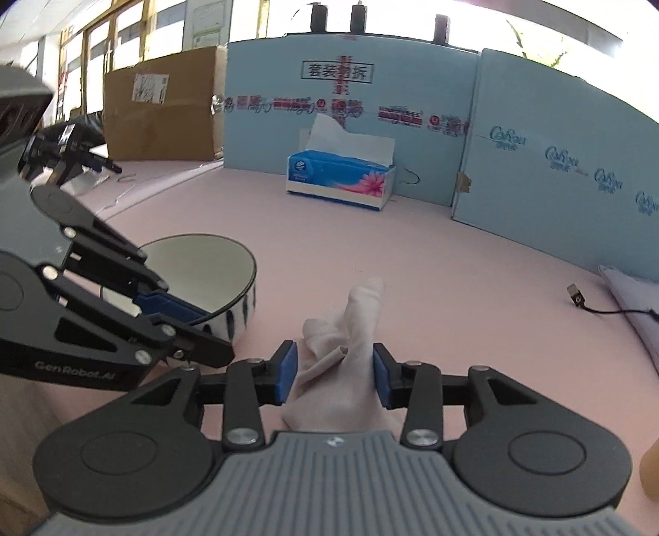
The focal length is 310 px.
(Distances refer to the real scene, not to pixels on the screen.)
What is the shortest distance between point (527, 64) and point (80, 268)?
0.515 m

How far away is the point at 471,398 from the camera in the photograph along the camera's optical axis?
0.075 metres

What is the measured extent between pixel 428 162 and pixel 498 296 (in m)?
0.283

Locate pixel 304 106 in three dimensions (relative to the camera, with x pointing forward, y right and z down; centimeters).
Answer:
(49.0, -5.0, -29.9)

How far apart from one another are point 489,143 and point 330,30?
0.399 metres

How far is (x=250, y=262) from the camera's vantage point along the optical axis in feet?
0.660

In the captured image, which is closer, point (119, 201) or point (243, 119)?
point (119, 201)

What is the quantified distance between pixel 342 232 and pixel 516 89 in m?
0.321

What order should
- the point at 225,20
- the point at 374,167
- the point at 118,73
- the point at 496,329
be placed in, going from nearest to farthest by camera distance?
the point at 496,329 < the point at 374,167 < the point at 118,73 < the point at 225,20

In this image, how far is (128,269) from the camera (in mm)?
134

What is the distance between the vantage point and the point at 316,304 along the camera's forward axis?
0.828 ft

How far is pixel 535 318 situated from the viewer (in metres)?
0.255

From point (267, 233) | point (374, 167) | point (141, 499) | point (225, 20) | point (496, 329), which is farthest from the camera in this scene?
point (225, 20)

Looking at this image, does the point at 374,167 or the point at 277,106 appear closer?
the point at 374,167

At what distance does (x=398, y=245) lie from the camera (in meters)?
0.353

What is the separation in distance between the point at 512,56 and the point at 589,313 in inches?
13.78

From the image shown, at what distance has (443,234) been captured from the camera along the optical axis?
396 mm

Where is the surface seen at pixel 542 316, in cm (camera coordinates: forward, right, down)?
(26.0, 21.6, 4.3)

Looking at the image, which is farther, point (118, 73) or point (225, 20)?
point (225, 20)

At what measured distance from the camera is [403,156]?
48.3 cm

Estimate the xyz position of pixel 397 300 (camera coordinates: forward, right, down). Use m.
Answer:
(0.266, 0.058, 0.024)

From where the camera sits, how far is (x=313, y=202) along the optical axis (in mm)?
447

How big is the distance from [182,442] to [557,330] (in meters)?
0.320
